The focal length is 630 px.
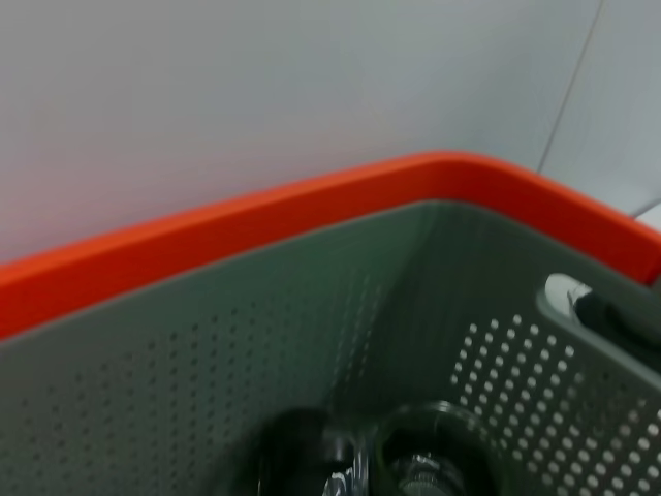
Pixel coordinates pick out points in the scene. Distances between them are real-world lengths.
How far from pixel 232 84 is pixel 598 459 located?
25.8 cm

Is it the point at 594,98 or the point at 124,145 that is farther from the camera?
the point at 594,98

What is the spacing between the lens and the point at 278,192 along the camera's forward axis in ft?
0.87

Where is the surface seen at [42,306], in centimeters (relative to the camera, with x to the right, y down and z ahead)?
(-9.4, 1.8, 21.3)

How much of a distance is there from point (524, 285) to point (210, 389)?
0.538 ft

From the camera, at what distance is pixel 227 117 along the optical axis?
0.25 meters

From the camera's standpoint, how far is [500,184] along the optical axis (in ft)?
1.03

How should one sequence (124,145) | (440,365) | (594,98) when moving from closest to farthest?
(124,145) < (440,365) < (594,98)

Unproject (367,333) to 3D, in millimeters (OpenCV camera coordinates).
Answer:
(24, 45, 353)

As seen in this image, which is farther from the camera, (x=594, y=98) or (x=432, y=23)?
(x=594, y=98)

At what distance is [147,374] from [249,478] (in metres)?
0.13

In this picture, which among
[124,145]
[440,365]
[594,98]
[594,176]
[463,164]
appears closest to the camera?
[124,145]

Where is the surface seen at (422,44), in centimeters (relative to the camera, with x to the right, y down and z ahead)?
(4.7, -9.9, 30.0)

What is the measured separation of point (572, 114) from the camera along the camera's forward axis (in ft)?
1.48

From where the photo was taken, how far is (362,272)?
31.9 cm

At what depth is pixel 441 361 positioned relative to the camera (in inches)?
14.29

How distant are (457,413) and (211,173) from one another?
20.7cm

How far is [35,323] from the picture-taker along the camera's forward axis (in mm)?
214

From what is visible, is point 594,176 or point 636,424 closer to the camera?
point 636,424

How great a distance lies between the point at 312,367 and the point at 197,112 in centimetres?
16.2

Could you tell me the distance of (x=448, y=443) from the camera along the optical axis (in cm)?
36.7

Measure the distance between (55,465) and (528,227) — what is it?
237 mm

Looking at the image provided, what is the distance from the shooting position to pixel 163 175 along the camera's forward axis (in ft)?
0.79
